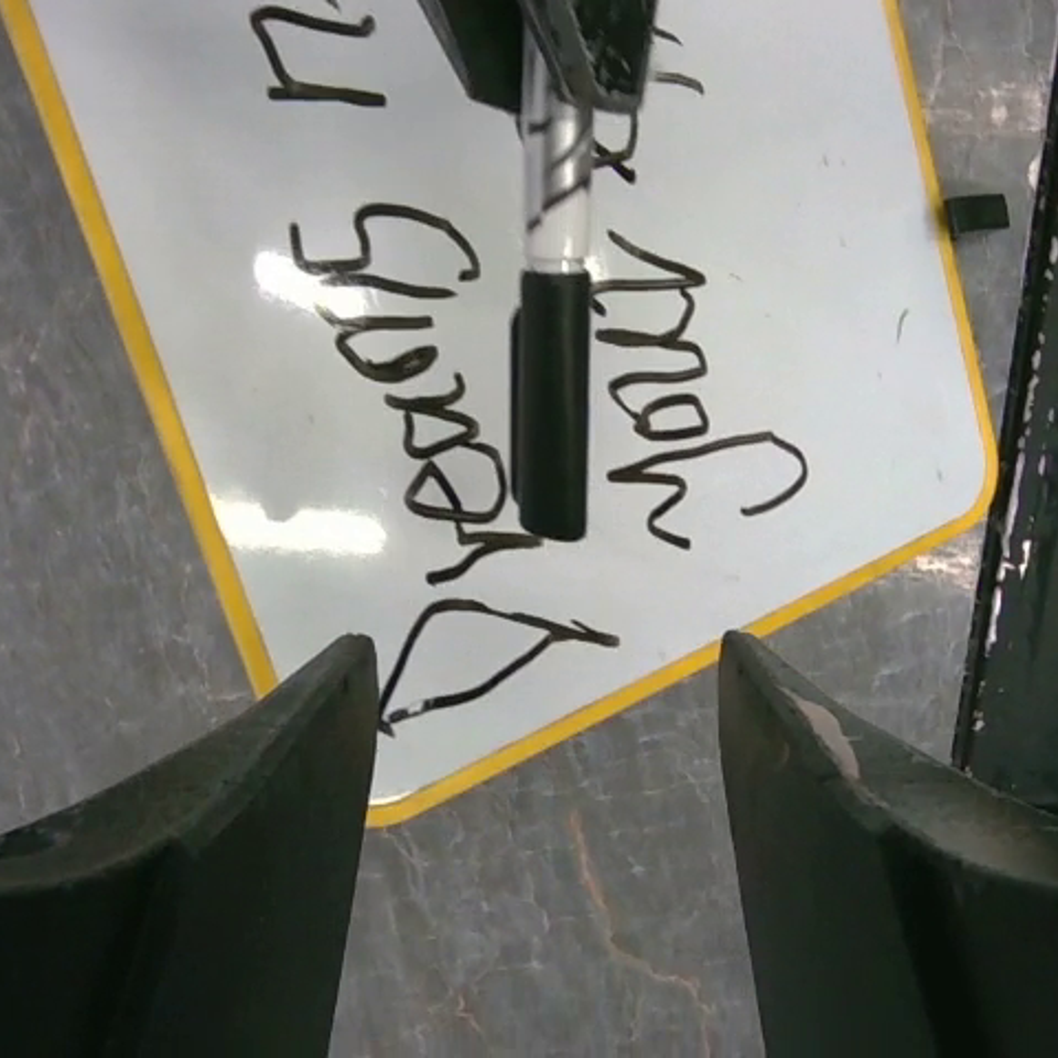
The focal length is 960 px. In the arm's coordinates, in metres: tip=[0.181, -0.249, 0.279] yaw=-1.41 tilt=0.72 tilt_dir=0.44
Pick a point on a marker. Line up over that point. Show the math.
Marker: at (558, 122)
Where the gripper would land: (661, 499)
Offset right in the image ≈ 0.003 m
Offset up in the image ≈ 0.077 m
Image right, in the arm's axes = (cos(yaw), sin(yaw)) = (cos(-1.41), sin(-1.41)) = (0.160, -0.987)
Image up, in the arm's axes = (-sin(yaw), cos(yaw)) = (0.987, 0.160)
Move = offset right * image right + offset up * image up = 0.003 * (0.160, -0.987) + 0.077 * (0.987, 0.160) = (0.076, 0.009) m
Target = tip + move = (0.181, -0.249) + (0.076, 0.009) = (0.257, -0.240) m
Distance to move = sqrt(0.076^2 + 0.009^2) = 0.077 m
Lined up before the move (within 0.02 m)? 0.077 >= 0.02, so no
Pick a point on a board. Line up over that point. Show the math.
Board: at (292, 175)
Where the gripper would land: (661, 499)
Offset right in the image ≈ -0.088 m
Offset up in the image ≈ 0.089 m
Image right, in the arm's axes = (cos(yaw), sin(yaw)) = (cos(-1.41), sin(-1.41)) = (0.160, -0.987)
Image up, in the arm's axes = (-sin(yaw), cos(yaw)) = (0.987, 0.160)
Move = offset right * image right + offset up * image up = -0.088 * (0.160, -0.987) + 0.089 * (0.987, 0.160) = (0.074, 0.101) m
Target = tip + move = (0.181, -0.249) + (0.074, 0.101) = (0.255, -0.148) m
Distance to move = sqrt(0.074^2 + 0.101^2) = 0.125 m
Lined up before the move (within 0.02 m)? 0.125 >= 0.02, so no
